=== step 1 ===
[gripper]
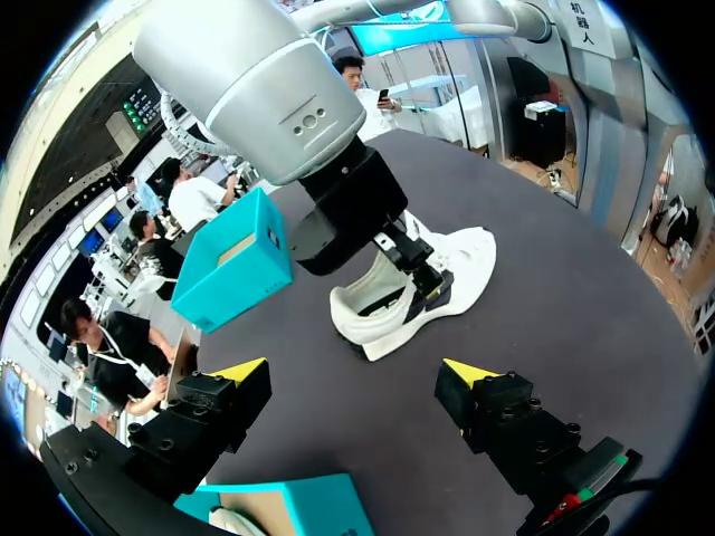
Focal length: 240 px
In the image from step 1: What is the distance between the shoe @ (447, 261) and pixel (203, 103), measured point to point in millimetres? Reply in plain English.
Pixel (203, 103) lies at a distance from the shoe @ (447, 261) of about 318 millimeters.
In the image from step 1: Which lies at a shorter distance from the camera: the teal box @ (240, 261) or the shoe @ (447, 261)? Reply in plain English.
Between the teal box @ (240, 261) and the shoe @ (447, 261), the one that comes first in depth is the shoe.
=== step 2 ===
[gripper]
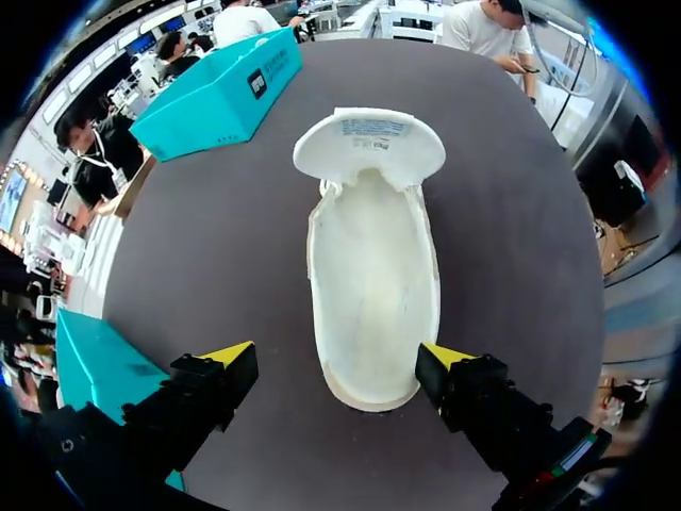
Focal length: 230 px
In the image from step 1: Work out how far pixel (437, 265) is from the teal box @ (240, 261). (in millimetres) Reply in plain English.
The segment joining pixel (437, 265) and the teal box @ (240, 261) has a length of 376 millimeters.
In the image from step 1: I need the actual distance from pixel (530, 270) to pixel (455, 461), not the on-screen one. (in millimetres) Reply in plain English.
The distance of pixel (530, 270) from pixel (455, 461) is about 319 millimeters.
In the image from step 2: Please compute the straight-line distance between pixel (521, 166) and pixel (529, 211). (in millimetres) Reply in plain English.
The actual distance between pixel (521, 166) and pixel (529, 211) is close to 92 millimeters.
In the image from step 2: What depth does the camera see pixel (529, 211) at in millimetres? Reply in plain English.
From where the picture was taken, pixel (529, 211) is about 227 millimeters away.
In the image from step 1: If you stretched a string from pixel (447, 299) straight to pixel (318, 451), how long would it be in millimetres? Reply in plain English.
Pixel (447, 299) and pixel (318, 451) are 295 millimeters apart.
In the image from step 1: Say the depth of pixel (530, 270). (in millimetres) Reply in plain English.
From where the picture was taken, pixel (530, 270) is about 324 millimeters away.
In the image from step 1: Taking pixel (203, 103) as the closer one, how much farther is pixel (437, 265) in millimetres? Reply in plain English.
The depth offset of pixel (437, 265) relative to pixel (203, 103) is 208 millimeters.
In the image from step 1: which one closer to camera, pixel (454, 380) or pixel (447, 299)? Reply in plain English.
Of the two, pixel (454, 380) and pixel (447, 299), the one nearest the camera is pixel (454, 380).
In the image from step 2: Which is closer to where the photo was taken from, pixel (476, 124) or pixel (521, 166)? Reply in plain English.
Weighing pixel (476, 124) against pixel (521, 166) for camera distance, the nearer is pixel (521, 166).
